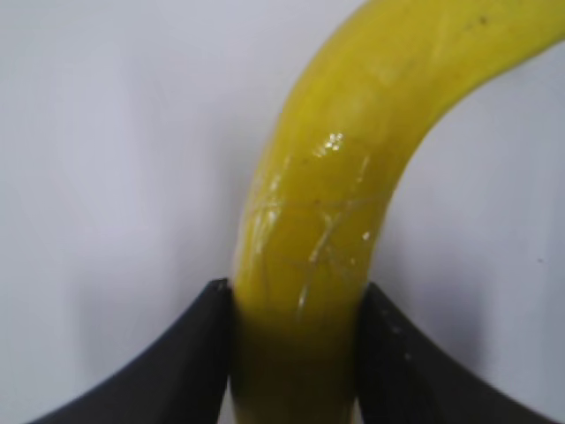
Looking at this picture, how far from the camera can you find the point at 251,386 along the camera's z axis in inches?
3.97

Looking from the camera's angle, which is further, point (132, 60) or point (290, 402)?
point (132, 60)

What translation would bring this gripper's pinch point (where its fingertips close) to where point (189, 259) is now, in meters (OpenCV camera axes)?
(-0.035, -0.012, 0.028)

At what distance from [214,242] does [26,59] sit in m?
0.082

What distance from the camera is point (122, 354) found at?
154 mm

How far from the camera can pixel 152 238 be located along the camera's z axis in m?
0.147

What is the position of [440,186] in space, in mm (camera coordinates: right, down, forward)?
(52, -4, 145)

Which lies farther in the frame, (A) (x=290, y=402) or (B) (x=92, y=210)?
(B) (x=92, y=210)

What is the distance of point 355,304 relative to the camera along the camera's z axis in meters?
0.100

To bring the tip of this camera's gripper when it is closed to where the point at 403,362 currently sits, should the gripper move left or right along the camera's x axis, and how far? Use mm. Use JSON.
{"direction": "right", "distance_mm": 19}

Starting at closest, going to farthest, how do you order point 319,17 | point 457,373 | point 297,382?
1. point 457,373
2. point 297,382
3. point 319,17

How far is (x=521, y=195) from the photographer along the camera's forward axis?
0.479ft

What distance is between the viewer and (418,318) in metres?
0.153

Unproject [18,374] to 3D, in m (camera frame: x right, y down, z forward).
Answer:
(-0.094, 0.062, 0.154)

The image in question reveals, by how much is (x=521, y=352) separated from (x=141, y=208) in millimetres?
142

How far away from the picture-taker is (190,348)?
0.273ft

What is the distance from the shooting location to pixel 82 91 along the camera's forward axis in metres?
0.138

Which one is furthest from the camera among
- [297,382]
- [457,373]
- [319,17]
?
[319,17]

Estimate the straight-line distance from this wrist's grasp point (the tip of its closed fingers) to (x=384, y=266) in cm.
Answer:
4.5

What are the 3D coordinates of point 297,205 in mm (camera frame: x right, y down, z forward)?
(2, 1, 91)

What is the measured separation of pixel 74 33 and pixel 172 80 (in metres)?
0.032

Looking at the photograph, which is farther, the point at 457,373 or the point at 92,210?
the point at 92,210

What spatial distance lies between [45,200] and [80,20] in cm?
5.8

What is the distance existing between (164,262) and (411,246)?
8.5cm

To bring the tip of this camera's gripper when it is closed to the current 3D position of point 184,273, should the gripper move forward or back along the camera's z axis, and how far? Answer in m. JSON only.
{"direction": "forward", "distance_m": 0.029}

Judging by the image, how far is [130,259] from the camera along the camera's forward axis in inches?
5.82

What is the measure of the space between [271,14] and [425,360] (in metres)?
0.107
